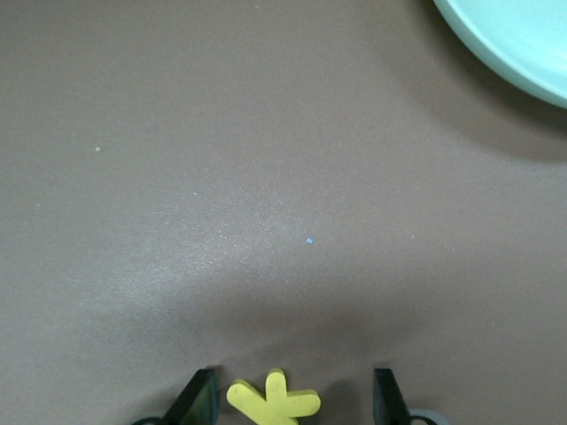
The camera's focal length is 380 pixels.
> how far forward along the approach axis is the blue plate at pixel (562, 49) relative to the finger tips
A rough figure will do.
approx. 4 cm
> How far up or down in the gripper frame must the TCP shift to be aligned with the blue plate? A rough figure will do.
up 15 cm
> Is the blue plate left or right of the gripper, and by how much? A rough figure will do.
right 13 cm
